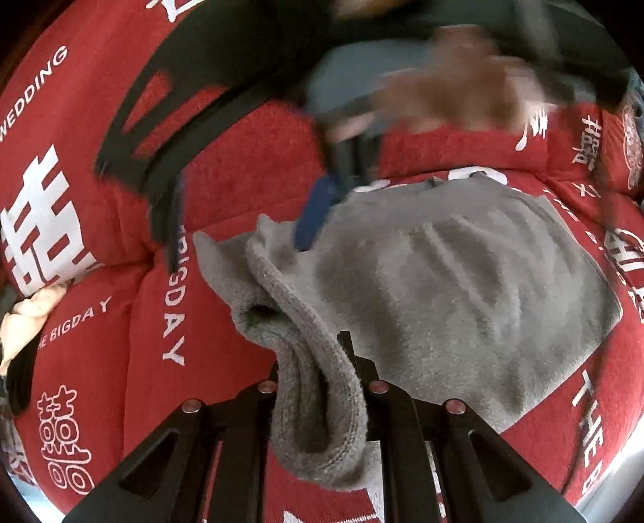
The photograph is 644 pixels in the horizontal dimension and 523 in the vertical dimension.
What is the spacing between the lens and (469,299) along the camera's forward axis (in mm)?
168

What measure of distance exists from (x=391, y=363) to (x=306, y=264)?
0.362 ft

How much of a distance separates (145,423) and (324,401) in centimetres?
22.9

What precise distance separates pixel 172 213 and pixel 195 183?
186 millimetres

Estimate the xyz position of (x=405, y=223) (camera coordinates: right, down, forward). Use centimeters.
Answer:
(8.4, -5.1, 23.8)

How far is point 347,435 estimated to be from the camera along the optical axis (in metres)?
0.069

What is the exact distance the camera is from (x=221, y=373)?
19.2 cm

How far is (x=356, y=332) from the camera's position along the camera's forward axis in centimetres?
17.6

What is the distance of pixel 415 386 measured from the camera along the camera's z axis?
0.482 feet

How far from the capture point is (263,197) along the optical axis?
29.4 cm

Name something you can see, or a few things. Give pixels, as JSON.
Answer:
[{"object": "red printed bedcover", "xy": [100, 342]}]

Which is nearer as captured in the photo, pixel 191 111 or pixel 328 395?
pixel 328 395

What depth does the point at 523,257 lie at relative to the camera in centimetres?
18.0

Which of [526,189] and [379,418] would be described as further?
[526,189]

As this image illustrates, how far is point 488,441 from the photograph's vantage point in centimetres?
4.9

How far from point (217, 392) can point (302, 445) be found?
14.4 cm

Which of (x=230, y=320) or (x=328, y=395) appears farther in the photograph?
(x=230, y=320)

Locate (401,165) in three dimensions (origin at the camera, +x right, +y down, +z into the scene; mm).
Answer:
(104, -145, 297)
